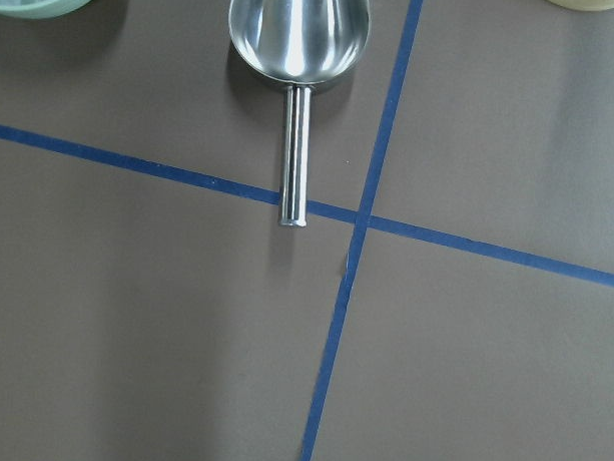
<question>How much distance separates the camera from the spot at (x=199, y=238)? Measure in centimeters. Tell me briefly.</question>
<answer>The spot at (x=199, y=238) sits 35.2cm from the camera.</answer>
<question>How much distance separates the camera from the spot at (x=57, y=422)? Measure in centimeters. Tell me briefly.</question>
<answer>The spot at (x=57, y=422) sits 34.9cm from the camera.</answer>
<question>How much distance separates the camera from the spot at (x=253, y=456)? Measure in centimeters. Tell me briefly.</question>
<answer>The spot at (x=253, y=456) sits 35.8cm from the camera.</answer>
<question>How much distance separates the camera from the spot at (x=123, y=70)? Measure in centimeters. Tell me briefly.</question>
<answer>The spot at (x=123, y=70) sits 34.7cm from the camera.</answer>
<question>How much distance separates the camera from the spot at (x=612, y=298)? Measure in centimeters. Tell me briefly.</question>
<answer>The spot at (x=612, y=298) sits 37.2cm from the camera.</answer>
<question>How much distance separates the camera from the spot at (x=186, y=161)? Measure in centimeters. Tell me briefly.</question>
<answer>The spot at (x=186, y=161) sits 35.1cm from the camera.</answer>
